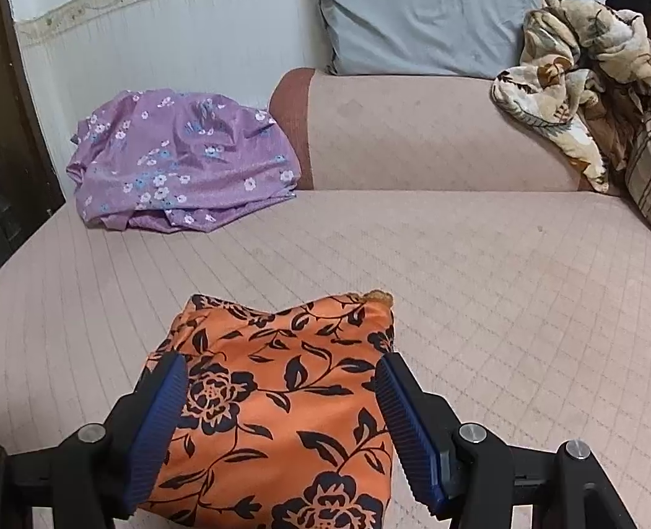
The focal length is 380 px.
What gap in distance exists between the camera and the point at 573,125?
675 mm

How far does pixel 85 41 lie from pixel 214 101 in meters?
0.622

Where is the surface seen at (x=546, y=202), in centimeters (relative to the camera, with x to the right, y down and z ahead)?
(46.6, -12.5, 69.9)

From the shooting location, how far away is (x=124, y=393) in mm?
366

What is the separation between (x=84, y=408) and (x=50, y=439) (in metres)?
0.058

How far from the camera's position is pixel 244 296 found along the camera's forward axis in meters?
0.511

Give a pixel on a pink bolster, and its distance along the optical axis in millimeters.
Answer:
(427, 136), 738 millimeters

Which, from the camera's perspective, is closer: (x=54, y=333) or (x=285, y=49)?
(x=54, y=333)

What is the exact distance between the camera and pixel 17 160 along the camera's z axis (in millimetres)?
912

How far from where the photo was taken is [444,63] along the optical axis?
0.777 meters

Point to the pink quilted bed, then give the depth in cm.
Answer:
(489,266), 54.0 cm

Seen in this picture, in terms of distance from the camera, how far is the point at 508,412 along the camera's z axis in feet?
1.115

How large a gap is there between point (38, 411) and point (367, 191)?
2.277ft

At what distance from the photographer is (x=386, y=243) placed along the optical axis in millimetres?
602

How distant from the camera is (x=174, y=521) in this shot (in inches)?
9.15

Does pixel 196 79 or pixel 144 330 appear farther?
pixel 196 79

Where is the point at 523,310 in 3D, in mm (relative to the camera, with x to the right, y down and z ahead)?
(266, 61, 461)

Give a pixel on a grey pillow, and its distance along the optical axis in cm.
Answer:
[427,0], 71.5 cm

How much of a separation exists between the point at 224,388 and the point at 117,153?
744 millimetres

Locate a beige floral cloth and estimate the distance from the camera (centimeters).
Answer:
[575,68], 66.0 centimeters

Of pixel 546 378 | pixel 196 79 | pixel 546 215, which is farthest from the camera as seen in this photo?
pixel 196 79
